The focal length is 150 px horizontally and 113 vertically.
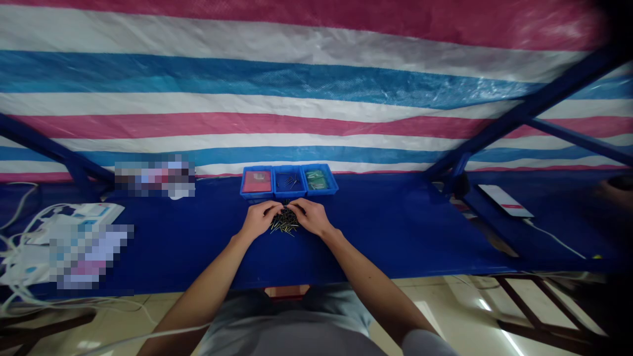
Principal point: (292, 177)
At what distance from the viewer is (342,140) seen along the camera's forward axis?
0.480 metres

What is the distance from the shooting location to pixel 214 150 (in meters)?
0.476

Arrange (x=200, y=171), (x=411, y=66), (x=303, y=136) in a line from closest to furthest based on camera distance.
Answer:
(x=411, y=66) → (x=303, y=136) → (x=200, y=171)

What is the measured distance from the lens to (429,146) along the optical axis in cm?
47.2

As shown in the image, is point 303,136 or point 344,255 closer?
point 344,255

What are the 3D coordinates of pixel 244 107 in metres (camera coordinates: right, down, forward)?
(-0.118, -0.227, 0.379)

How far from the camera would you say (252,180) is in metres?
0.479

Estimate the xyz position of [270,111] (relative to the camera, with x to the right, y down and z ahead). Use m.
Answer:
(-0.055, -0.218, 0.384)

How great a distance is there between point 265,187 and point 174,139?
0.301m

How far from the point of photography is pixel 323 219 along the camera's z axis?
1.218 feet

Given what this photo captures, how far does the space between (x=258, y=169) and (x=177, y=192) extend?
0.250 m

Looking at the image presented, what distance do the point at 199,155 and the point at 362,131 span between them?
0.498 meters

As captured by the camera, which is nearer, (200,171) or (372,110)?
(372,110)

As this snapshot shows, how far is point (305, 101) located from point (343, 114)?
0.097m

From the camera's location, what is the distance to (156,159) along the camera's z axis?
16.39 inches

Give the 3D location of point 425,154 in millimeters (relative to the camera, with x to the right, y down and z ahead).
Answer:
(421, -98, 494)

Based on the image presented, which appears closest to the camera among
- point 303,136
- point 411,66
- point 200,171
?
point 411,66

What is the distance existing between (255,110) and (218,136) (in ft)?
0.487

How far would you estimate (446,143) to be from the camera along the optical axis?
1.491 feet

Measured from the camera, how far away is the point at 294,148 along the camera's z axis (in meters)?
0.504

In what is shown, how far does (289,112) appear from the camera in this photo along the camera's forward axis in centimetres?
38.1

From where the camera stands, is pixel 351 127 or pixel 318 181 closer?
pixel 351 127

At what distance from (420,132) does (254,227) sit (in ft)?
1.858
